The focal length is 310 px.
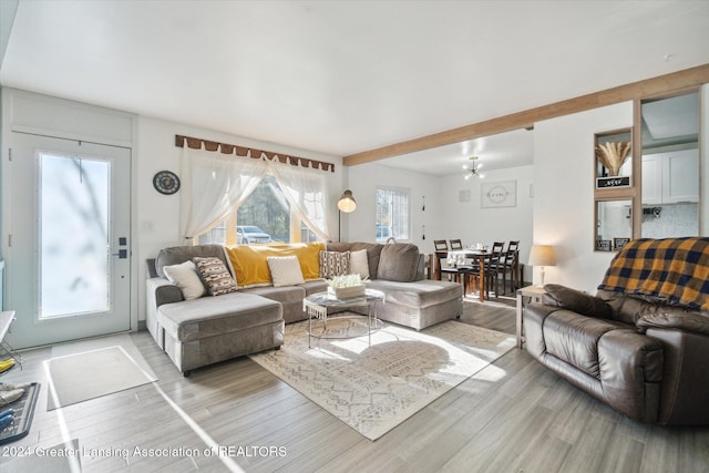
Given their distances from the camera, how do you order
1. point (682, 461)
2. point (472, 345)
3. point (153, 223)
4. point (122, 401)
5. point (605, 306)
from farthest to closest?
1. point (153, 223)
2. point (472, 345)
3. point (605, 306)
4. point (122, 401)
5. point (682, 461)

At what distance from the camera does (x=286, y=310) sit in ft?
12.8

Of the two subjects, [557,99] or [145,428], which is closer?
[145,428]

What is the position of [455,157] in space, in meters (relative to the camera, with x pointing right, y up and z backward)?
(2.01, 1.56, -6.20)

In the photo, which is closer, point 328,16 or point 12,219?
point 328,16

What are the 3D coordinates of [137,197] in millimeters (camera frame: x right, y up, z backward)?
(-2607, 467, -3766)

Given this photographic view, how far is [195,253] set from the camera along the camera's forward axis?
388 centimetres

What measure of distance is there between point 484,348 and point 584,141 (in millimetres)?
2406

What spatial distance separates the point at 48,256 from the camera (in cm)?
326

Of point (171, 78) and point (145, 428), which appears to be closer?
point (145, 428)

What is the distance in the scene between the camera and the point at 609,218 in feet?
10.6

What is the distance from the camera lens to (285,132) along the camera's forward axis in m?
4.47

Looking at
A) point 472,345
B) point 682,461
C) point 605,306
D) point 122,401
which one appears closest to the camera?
point 682,461

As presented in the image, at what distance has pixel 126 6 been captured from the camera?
1.92m

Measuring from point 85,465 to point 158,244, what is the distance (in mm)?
2780

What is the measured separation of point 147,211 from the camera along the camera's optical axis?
3.84m

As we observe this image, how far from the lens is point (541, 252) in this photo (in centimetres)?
339

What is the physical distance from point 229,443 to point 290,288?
7.52ft

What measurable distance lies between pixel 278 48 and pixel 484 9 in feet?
4.80

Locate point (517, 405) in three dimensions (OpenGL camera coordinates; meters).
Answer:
(1.12, -1.16, -2.14)

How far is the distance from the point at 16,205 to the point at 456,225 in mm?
7779

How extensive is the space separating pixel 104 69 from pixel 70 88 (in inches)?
28.6

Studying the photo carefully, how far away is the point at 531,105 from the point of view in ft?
11.6
